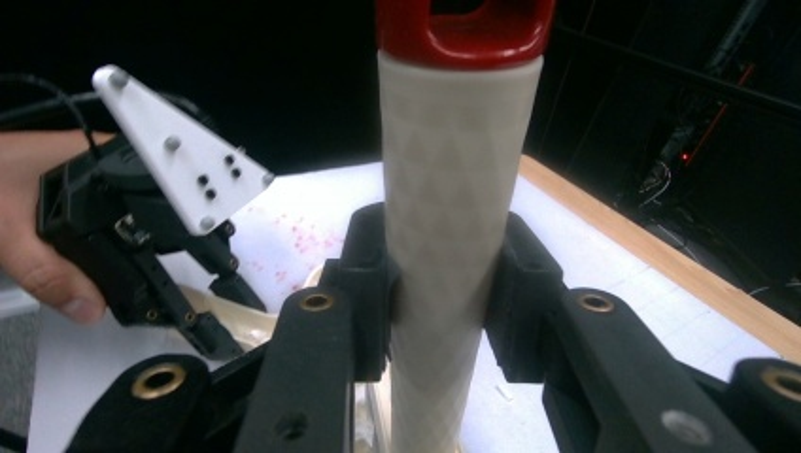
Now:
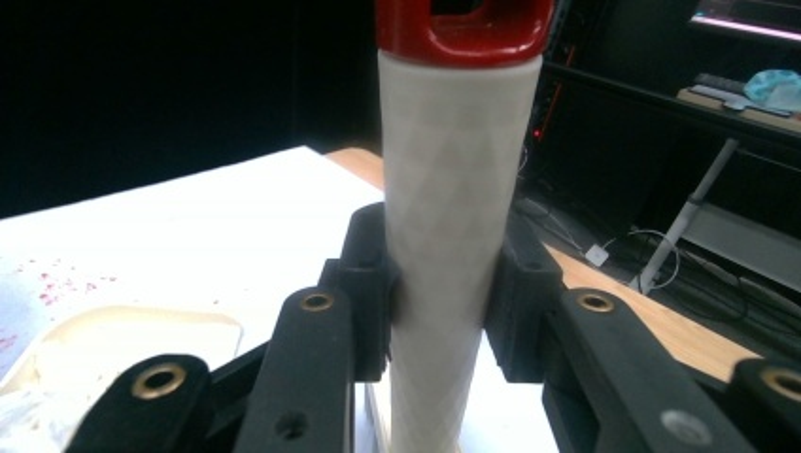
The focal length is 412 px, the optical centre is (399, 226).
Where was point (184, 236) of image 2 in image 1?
hidden
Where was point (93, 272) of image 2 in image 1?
[327, 231]
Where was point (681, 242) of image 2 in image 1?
out of view
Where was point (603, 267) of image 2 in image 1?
hidden
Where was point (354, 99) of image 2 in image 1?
hidden
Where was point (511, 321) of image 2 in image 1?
on the gripper
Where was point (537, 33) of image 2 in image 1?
on the gripper
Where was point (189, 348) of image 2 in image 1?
hidden
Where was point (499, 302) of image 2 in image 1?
on the gripper
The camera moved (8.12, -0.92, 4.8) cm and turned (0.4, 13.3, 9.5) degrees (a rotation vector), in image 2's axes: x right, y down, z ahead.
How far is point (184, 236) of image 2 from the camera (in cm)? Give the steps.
In image 1: hidden, so can't triangulate
Estimated depth ≈ 36.0 cm
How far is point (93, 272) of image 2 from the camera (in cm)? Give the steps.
In image 1: (327, 231)
Lens distortion: small
Corrected for the turn = (327, 231) rotated by (-0.4, -13.3, -9.5) degrees = (225, 255)
Disparity in x = 225 − 93 = 132 px
Pixels from centre = 225 − 399 = -174 px
Depth = (focal length × move right − pixels from centre × move ahead) ÷ disparity = (412 × 8.12 − (-174) × 4.8) ÷ 132 = (3345.44 − (-835.2)) ÷ 132 = 4180.64 ÷ 132 = 31.7 cm
